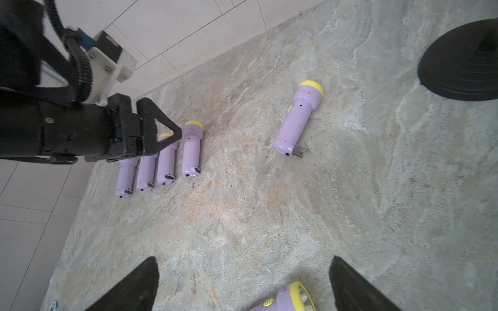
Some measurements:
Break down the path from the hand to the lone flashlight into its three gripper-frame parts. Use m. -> right by 0.094m, up by 0.021m, forward by 0.238m
